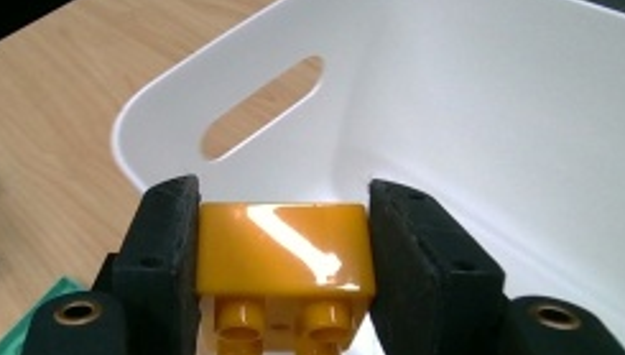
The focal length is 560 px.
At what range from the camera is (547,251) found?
1.049 ft

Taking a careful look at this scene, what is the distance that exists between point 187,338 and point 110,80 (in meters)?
0.43

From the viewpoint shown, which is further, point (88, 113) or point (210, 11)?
point (210, 11)

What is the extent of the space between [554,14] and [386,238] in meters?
0.19

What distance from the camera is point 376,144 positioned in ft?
1.16

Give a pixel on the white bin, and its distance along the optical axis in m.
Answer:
(516, 93), 0.279 m

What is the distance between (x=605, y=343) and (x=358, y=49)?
0.25 meters

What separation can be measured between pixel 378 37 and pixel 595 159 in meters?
0.12

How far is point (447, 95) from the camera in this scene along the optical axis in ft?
1.01

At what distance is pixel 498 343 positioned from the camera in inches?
2.98

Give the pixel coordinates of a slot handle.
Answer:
[261, 103]

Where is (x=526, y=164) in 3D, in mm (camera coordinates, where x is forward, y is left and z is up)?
(298, -107, 6)

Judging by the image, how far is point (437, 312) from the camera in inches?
3.00

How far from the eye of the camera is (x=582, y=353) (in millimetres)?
67

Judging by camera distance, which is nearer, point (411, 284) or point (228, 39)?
point (411, 284)

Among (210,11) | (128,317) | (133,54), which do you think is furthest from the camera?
(210,11)

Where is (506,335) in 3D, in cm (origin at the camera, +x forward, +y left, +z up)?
(7.4, -2.4, -2.0)

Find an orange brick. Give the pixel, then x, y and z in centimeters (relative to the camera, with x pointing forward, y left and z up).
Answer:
(284, 271), at (9.6, 0.5, -1.6)

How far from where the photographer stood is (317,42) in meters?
0.28

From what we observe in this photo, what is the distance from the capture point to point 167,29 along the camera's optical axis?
0.51 m
